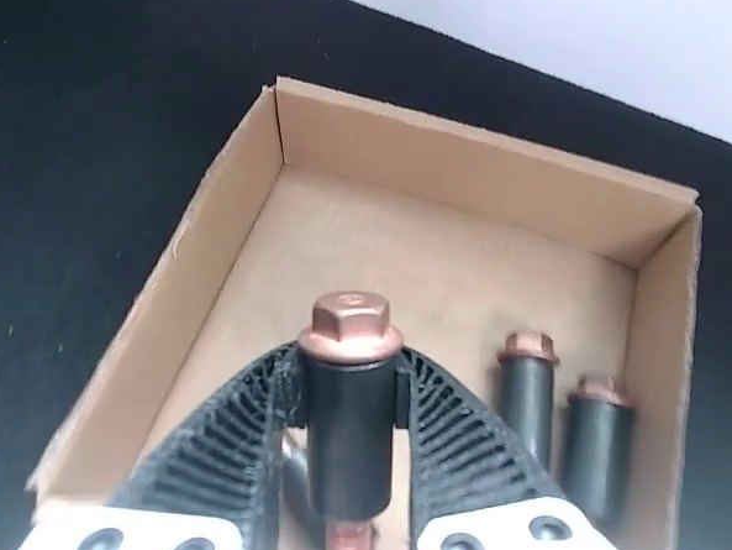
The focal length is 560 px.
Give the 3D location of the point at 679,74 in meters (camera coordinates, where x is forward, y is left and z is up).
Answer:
(0.247, -0.139, 0.089)

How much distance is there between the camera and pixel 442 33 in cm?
28.2

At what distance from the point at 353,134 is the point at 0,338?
0.153 meters

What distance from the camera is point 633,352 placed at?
208 millimetres

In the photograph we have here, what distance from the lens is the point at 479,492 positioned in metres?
0.088

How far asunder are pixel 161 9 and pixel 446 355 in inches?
8.95

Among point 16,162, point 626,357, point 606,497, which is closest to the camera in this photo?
point 606,497

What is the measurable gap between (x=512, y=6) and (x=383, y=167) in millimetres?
103

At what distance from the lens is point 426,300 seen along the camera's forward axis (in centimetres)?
21.9

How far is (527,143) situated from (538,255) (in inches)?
1.92

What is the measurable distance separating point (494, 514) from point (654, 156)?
0.743ft

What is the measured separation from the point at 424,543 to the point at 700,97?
254mm

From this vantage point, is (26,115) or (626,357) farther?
(26,115)

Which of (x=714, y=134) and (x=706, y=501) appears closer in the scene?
(x=706, y=501)

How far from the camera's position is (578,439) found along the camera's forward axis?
185 millimetres

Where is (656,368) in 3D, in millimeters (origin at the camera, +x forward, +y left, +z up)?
(192, -99, -32)

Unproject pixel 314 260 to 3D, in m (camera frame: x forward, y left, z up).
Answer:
(0.225, 0.021, 0.006)

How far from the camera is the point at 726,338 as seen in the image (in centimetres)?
21.9

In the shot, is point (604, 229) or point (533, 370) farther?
point (604, 229)

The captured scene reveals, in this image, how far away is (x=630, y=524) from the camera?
0.176 m

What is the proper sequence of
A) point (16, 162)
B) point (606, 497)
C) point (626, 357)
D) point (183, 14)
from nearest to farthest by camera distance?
point (606, 497)
point (626, 357)
point (16, 162)
point (183, 14)

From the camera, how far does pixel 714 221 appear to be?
24.1 centimetres

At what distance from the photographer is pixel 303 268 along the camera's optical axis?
224 millimetres
